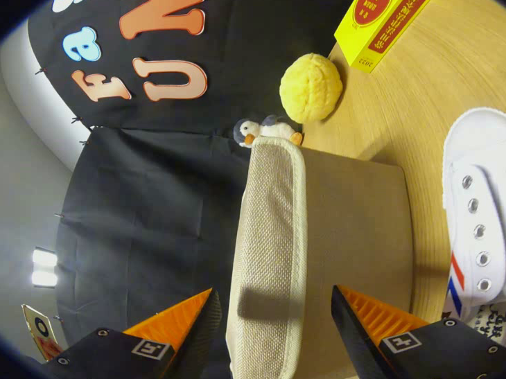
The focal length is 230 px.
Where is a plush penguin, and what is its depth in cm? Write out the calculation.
Pixel: (272, 127)
Endpoints: (233, 133), (294, 129)
Size in the image = √((294 - 233)² + (133 - 129)²) = 61 px
Physical size ≈ 18.3 cm
Depth = focal length × physical size / size in the image = 230 × 18.3 / 61 = 69.0 cm
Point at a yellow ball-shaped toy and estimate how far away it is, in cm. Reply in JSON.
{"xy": [311, 86], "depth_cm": 38.0}
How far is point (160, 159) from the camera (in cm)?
114.3
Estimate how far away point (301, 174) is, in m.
0.165
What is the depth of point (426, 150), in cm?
19.1
